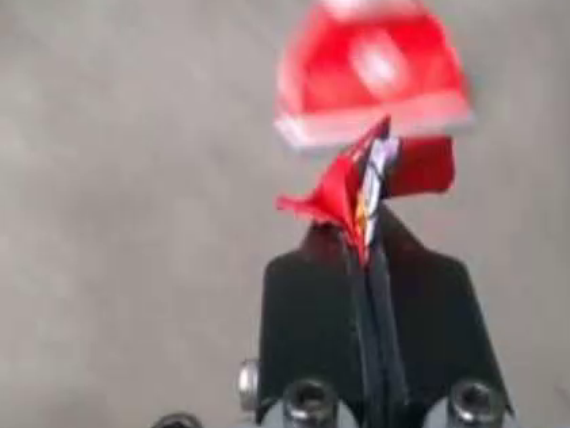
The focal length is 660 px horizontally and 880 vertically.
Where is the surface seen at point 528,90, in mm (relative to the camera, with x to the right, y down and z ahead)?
(233, -89, 628)

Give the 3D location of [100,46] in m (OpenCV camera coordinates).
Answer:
(-0.218, -0.148, 0.785)

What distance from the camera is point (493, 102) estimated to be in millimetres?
625

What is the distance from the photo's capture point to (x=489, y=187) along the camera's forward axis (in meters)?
0.563

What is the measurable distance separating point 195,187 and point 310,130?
11.6cm

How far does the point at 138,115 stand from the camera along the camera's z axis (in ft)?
2.289

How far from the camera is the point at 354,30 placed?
0.615 meters

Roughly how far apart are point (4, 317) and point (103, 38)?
318 mm

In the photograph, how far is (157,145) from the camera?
66.8 centimetres

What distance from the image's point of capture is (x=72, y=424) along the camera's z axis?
49.8 centimetres

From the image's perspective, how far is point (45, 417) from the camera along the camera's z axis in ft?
1.656

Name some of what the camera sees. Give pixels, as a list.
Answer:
- red scrap (364, 179)

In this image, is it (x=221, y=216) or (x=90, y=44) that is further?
(x=90, y=44)

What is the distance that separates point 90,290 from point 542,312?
36.9cm

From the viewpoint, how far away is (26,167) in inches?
26.64

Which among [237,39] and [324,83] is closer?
[324,83]

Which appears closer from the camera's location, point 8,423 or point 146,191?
point 8,423

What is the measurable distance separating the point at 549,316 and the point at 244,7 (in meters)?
0.464
